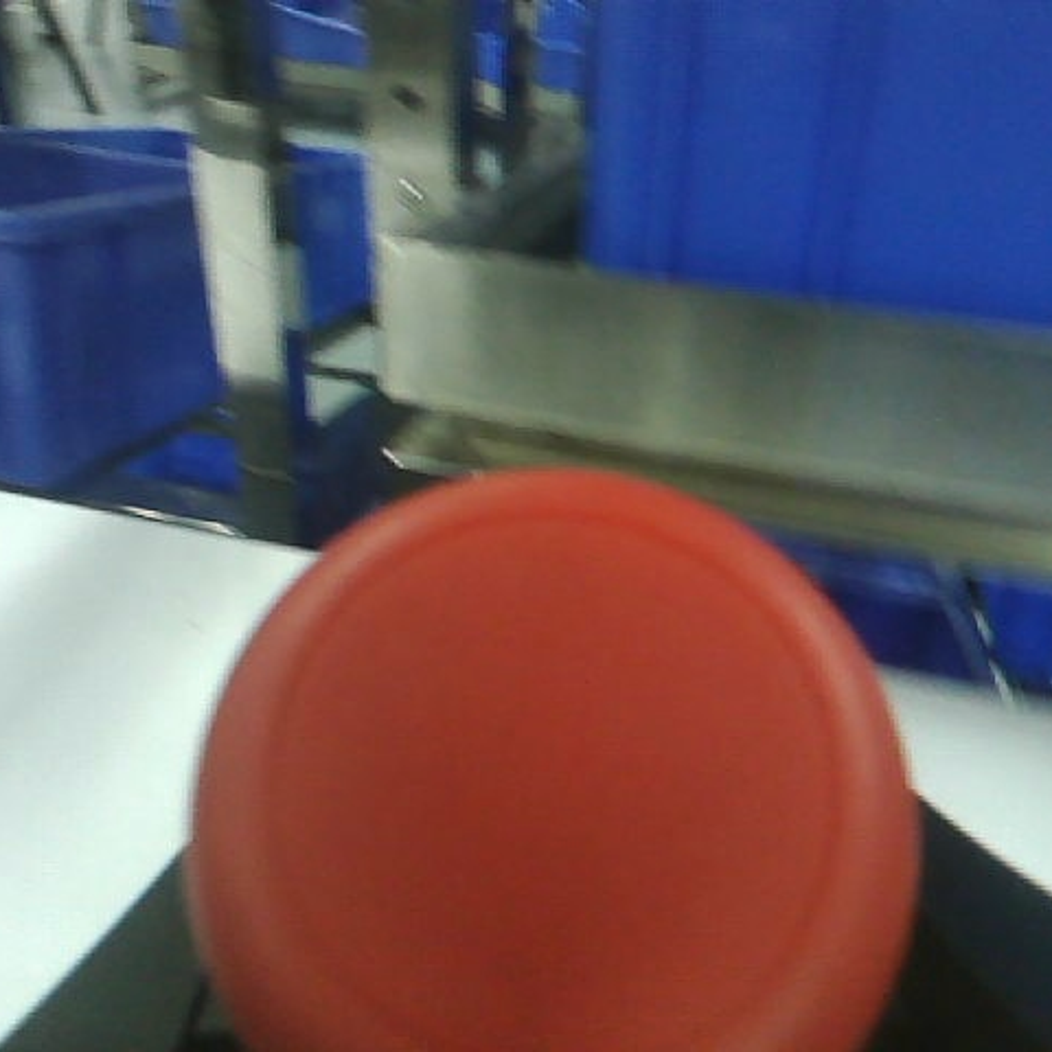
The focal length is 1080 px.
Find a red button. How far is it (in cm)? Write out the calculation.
Location: (553, 783)
Endpoints: (204, 761), (901, 761)
Span in pixels = 901 - 204 = 697 px
Physical span ≈ 4.6 cm
Depth = focal length × physical span / span in pixels = 1080 × 4.6 / 697 = 7.1 cm
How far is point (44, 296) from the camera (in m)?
0.643
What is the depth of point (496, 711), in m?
0.072
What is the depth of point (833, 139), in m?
0.415
